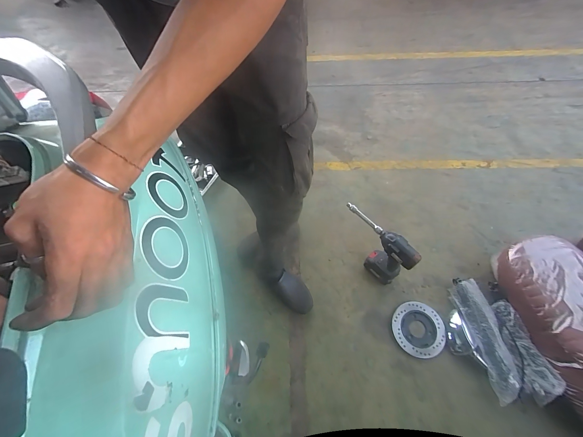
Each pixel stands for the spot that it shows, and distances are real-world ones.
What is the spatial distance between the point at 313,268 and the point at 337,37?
170.8cm

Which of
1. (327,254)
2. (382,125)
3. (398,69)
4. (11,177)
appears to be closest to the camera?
(11,177)

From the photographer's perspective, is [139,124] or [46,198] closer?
[46,198]

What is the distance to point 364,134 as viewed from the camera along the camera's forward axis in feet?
4.35

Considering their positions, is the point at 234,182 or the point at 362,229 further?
the point at 362,229

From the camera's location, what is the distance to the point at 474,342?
85.0 centimetres

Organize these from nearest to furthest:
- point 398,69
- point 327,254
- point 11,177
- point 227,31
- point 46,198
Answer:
point 46,198 → point 227,31 → point 11,177 → point 327,254 → point 398,69

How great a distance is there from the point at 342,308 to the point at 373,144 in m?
0.79

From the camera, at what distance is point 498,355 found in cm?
81.6

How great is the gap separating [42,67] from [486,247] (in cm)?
129.2

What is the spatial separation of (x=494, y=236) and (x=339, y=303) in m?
0.68

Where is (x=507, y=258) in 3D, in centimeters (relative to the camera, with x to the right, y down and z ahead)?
(74.9, 13.9, 91.2)

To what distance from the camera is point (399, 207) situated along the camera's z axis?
3.649ft

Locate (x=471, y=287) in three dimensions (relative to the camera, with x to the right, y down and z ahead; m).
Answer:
(0.621, 0.238, 0.905)

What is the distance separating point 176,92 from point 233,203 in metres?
0.94

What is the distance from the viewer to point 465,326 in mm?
875

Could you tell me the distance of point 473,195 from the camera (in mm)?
1121

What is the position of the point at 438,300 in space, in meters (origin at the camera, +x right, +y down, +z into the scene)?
(0.526, 0.291, 0.938)

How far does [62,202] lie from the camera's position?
20.5 centimetres

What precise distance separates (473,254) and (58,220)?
122.5cm

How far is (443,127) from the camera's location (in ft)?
4.50

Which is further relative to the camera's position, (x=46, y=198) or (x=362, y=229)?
(x=362, y=229)

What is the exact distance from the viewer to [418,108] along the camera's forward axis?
1.38 m
